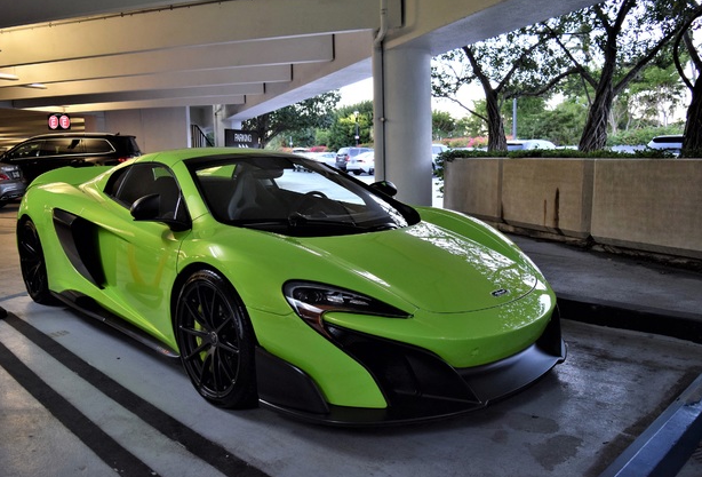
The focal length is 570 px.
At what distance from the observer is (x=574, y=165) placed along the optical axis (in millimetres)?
6864

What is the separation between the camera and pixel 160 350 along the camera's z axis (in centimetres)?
334

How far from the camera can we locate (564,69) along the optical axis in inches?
636

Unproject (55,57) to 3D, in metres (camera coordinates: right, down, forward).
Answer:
(-6.98, -4.27, 13.58)

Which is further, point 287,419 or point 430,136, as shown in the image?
point 430,136

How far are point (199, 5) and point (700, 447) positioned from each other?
11.9 m

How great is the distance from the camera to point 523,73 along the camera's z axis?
16425 mm

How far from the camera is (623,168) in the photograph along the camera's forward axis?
620 cm

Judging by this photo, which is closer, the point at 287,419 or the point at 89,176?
the point at 287,419

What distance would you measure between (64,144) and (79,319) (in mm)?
10833

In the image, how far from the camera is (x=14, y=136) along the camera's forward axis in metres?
39.9

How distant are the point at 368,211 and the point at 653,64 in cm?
1399

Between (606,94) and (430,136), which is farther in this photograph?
(606,94)

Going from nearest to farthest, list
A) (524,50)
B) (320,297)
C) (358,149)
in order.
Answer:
(320,297)
(524,50)
(358,149)

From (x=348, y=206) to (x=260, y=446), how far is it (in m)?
1.73

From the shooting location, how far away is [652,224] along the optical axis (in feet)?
19.4

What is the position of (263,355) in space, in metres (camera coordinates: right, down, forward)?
(-0.40, 0.53, 2.61)

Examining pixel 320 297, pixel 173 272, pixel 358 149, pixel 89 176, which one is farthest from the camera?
pixel 358 149

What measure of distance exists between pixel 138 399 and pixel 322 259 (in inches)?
52.9

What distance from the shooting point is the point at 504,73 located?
1612cm

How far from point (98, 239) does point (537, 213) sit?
5562mm

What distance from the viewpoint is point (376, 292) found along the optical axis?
2568mm

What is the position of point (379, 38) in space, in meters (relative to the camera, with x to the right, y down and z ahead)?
(0.46, -3.27, 9.37)
